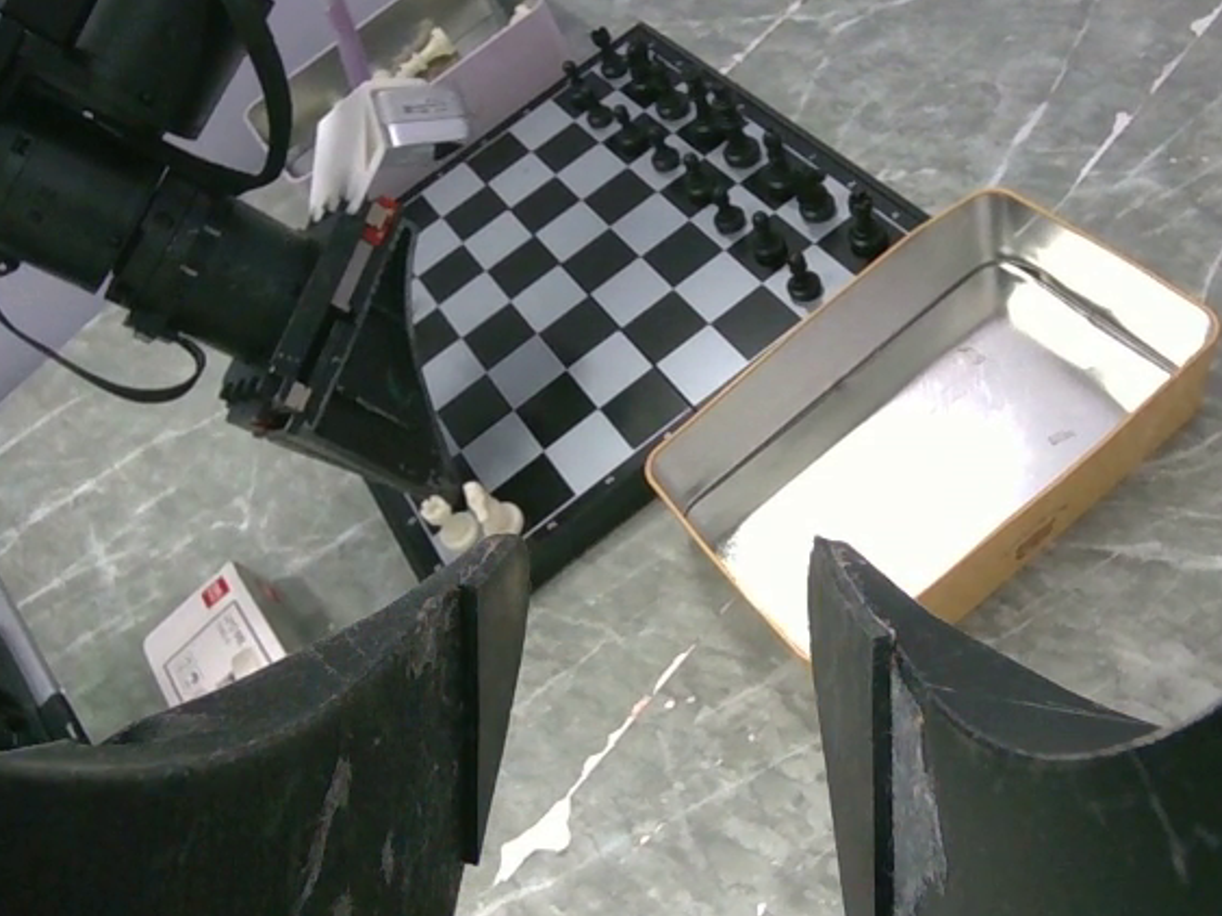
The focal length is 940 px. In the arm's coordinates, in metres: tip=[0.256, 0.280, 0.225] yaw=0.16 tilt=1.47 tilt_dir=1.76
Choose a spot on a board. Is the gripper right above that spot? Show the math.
Board: at (597, 307)
Where the gripper would land: (869, 837)
Gap right in the picture ≈ -0.106 m
Gap up in the picture ≈ 0.249 m
Picture right, in the arm's axes = (cos(yaw), sin(yaw)) = (cos(0.16), sin(0.16)) = (0.987, 0.159)
Picture up, in the arm's axes = (-sin(yaw), cos(yaw)) = (-0.159, 0.987)
Move = gap right × picture right + gap up × picture up = -0.106 × (0.987, 0.159) + 0.249 × (-0.159, 0.987) = (-0.144, 0.229) m
Target = tip + move = (0.256, 0.280) + (-0.144, 0.229) = (0.112, 0.509) m
Length of the move = √((-0.144)² + 0.229²) = 0.271 m
Lined up (within 0.02 m)? 0.271 ≥ 0.02, so no
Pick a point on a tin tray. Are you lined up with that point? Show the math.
Tin tray: at (956, 406)
Where the gripper would land: (869, 837)
Gap right in the picture ≈ 0.053 m
Gap up in the picture ≈ 0.166 m
Picture right, in the arm's axes = (cos(yaw), sin(yaw)) = (cos(0.16), sin(0.16)) = (0.987, 0.159)
Picture up, in the arm's axes = (-sin(yaw), cos(yaw)) = (-0.159, 0.987)
Move = gap right × picture right + gap up × picture up = 0.053 × (0.987, 0.159) + 0.166 × (-0.159, 0.987) = (0.026, 0.172) m
Target = tip + move = (0.256, 0.280) + (0.026, 0.172) = (0.282, 0.452) m
Length of the move = √(0.026² + 0.172²) = 0.174 m
Lined up (within 0.02 m)? 0.174 ≥ 0.02, so no
